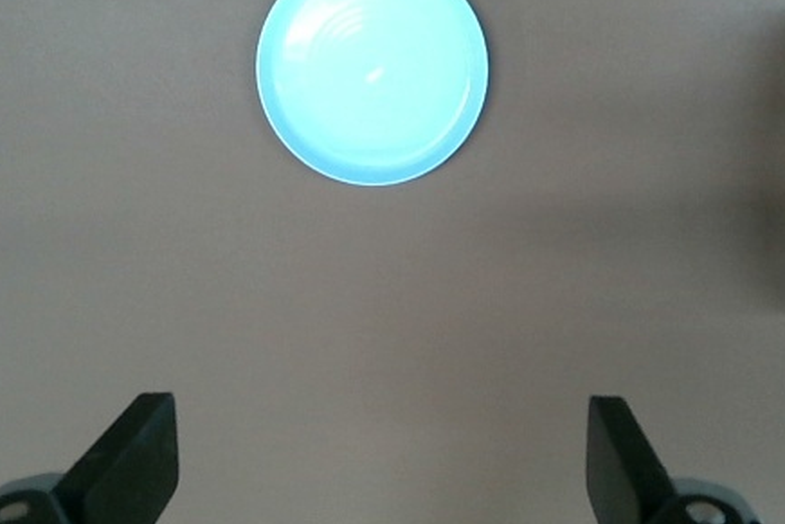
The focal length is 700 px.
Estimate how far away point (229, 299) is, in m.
0.61
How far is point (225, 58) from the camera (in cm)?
57.5
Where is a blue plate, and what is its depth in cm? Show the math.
Pixel: (373, 69)
Edge pixels: (256, 69), (488, 69)
Size in the image = 488 - 256 = 232 px
True size ≈ 18.7 cm
Depth = focal length * true size / size in the image = 700 * 18.7 / 232 = 56.4 cm
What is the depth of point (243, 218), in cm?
59.8
